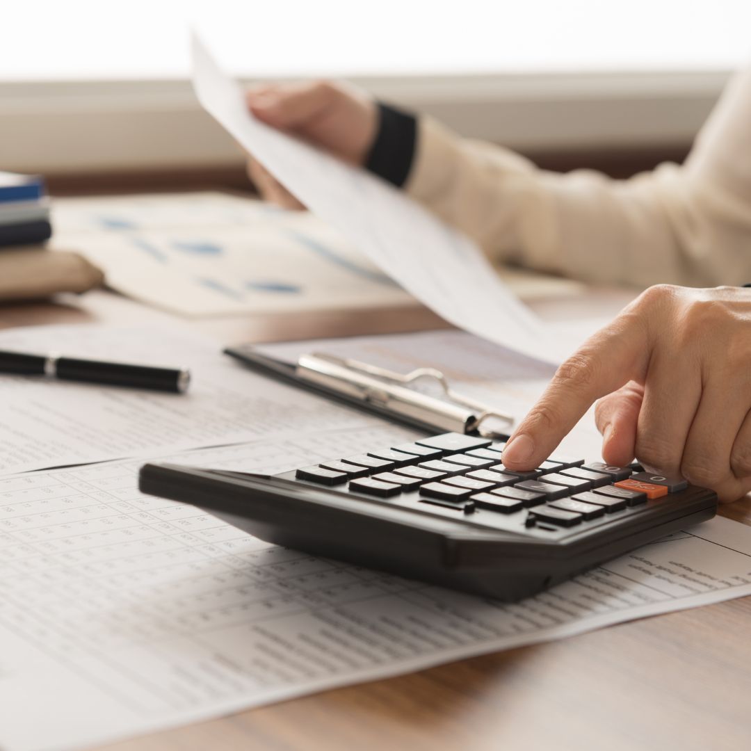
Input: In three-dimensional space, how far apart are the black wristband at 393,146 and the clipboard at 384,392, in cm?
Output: about 42.7 cm
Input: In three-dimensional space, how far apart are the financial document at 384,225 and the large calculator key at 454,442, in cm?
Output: about 35.8 cm
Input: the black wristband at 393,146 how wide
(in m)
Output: about 0.029 m
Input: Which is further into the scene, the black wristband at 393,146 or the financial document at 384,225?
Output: the black wristband
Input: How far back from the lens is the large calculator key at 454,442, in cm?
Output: about 63.1 cm
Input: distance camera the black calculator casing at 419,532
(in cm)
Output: about 53.9 cm
